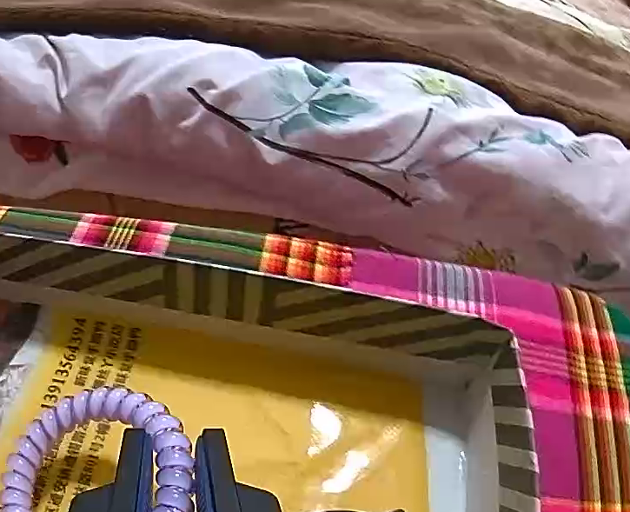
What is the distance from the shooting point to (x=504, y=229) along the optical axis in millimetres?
416

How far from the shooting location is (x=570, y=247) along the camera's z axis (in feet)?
1.358

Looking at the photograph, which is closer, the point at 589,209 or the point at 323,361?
the point at 323,361

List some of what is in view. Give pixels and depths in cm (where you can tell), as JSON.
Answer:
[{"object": "bed", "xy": [260, 95], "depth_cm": 40.8}, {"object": "lilac coil hair tie", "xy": [77, 468]}]

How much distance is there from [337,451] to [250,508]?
68 millimetres

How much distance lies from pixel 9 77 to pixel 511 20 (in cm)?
61.8

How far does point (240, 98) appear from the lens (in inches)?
15.97

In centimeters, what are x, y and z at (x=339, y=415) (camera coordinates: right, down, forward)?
(0.9, 4.8, 16.1)

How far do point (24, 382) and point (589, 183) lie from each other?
42.4 centimetres

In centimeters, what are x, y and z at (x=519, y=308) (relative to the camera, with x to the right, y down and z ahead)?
(8.6, 1.9, 21.0)

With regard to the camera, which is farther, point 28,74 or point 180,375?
point 28,74

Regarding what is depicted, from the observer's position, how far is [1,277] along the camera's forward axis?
159mm

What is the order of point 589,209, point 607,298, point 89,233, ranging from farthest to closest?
point 607,298 → point 589,209 → point 89,233

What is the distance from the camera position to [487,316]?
0.204 m

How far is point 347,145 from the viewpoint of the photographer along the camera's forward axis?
1.318 ft

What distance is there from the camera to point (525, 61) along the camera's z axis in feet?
1.848

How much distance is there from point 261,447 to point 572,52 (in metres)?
0.697

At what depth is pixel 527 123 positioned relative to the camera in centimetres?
41.9
